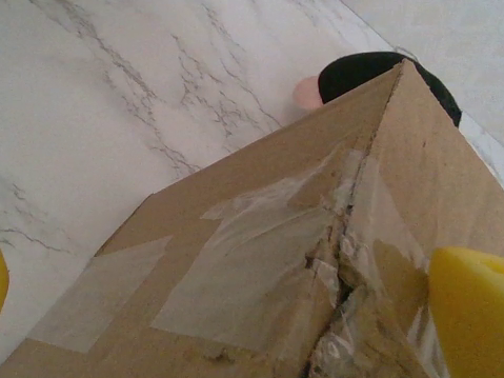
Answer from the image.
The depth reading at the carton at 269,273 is three inches.
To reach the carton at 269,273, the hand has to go right.
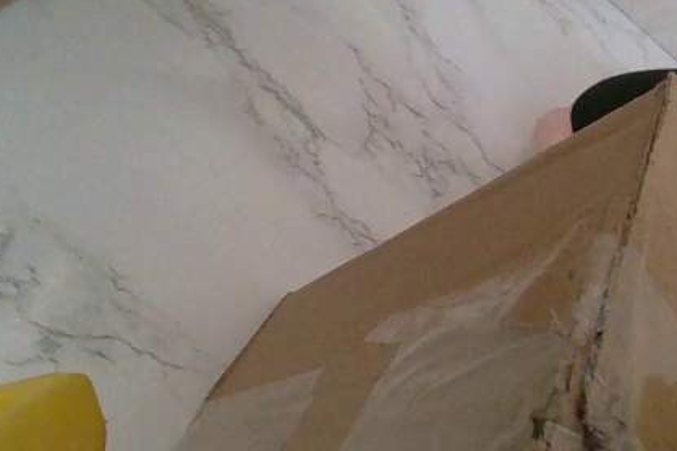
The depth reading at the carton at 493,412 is three inches.
